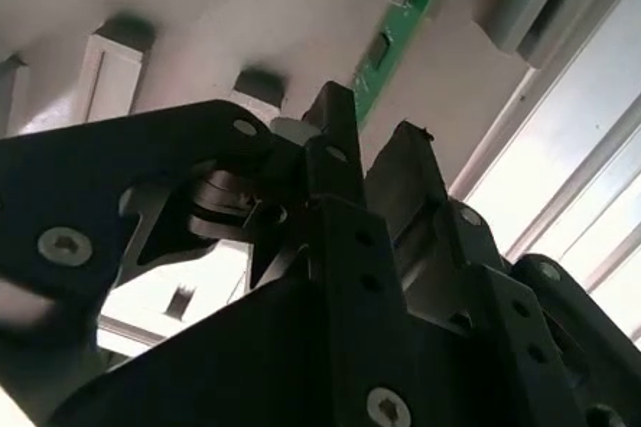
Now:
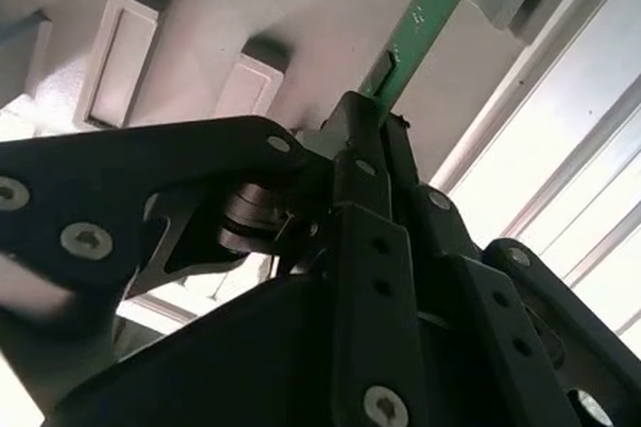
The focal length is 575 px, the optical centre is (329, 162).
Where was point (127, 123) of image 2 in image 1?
hidden
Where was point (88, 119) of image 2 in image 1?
hidden
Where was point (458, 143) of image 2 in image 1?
[463, 166]
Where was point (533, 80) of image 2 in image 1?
[538, 98]
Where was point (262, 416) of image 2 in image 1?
on the gripper
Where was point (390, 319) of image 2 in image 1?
on the gripper
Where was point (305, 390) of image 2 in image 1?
on the gripper
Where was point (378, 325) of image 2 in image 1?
on the gripper
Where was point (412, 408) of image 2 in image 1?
on the gripper
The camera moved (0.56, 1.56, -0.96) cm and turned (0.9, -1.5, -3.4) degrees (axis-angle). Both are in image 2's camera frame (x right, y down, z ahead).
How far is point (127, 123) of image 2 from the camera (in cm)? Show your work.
Match in image 1: hidden, so can't triangulate
Depth by eye ≈ 22.5 cm
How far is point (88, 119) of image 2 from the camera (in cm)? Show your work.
Match in image 1: hidden, so can't triangulate
Depth by eye ≈ 21.6 cm
